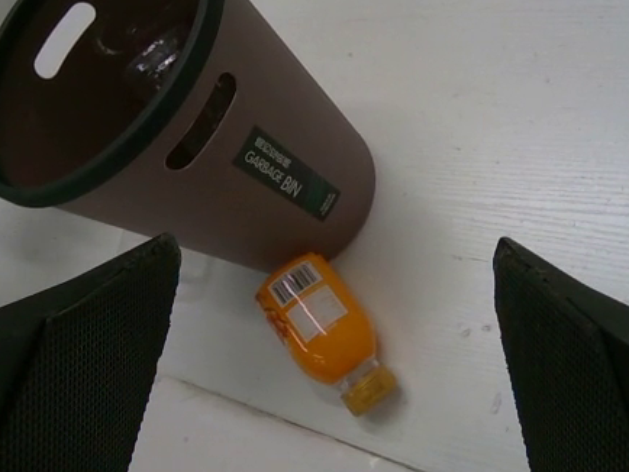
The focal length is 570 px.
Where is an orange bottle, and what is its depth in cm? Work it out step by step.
Location: (310, 309)
Endpoints: (283, 268), (376, 403)
Size in the image = sqrt((376 - 283)**2 + (403 - 268)**2) = 164 px
Actual size ~ 11.6 cm
Depth = focal length * actual size / size in the image = 570 * 11.6 / 164 = 40.3 cm
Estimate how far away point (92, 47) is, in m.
0.41
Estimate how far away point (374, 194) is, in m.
0.50
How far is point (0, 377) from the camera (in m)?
0.08
